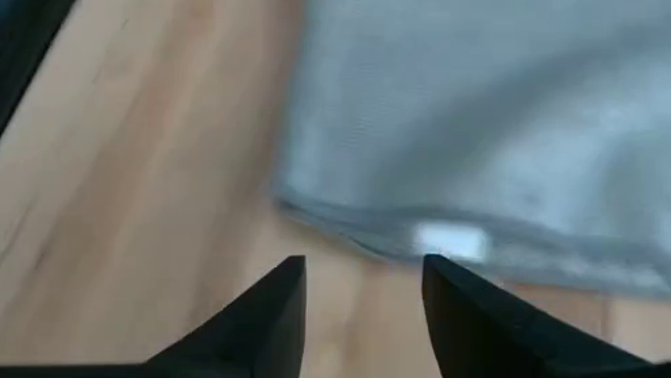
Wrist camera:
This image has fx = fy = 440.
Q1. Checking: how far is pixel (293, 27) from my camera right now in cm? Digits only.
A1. 17.9

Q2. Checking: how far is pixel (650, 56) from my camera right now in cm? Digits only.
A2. 19.4

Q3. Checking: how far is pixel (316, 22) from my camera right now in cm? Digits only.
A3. 18.1

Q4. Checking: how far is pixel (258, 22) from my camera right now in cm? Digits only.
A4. 17.8

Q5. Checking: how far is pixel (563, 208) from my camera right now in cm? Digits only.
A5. 16.5

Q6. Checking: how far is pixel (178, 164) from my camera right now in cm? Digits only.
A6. 15.4

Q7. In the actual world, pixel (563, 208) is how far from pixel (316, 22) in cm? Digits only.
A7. 12.1

